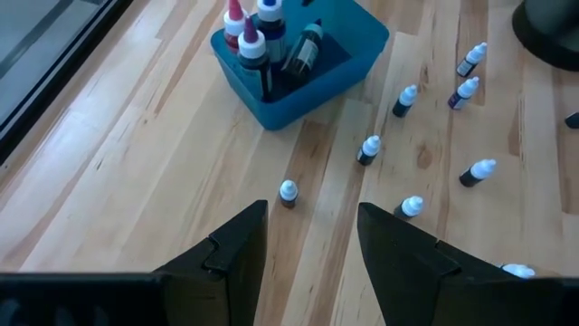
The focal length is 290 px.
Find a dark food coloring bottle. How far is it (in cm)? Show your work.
Location: (481, 170)
Edges: (461, 182), (496, 161)
Size in the image = sqrt((496 - 461)**2 + (182 - 161)**2) = 41 px
True size ~ 4.4 cm
Depth = focal length * true size / size in the image = 290 * 4.4 / 41 = 31.1 cm
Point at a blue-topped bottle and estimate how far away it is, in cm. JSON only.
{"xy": [268, 26], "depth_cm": 32.9}
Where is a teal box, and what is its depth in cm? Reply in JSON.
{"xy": [356, 34], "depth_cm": 39.1}
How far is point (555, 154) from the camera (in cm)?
35.4
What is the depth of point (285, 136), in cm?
35.9
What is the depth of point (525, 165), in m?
0.347
